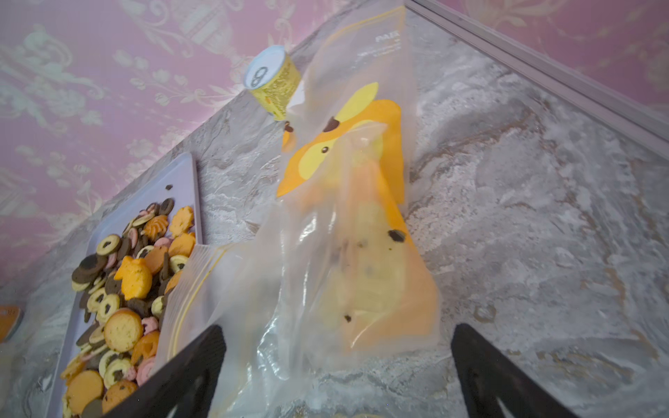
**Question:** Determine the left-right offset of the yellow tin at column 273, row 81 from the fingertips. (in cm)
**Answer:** 8.5cm left

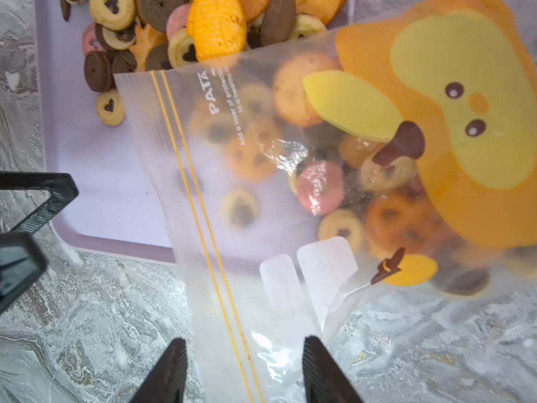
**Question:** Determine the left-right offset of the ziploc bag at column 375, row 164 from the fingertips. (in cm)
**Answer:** 6.8cm right

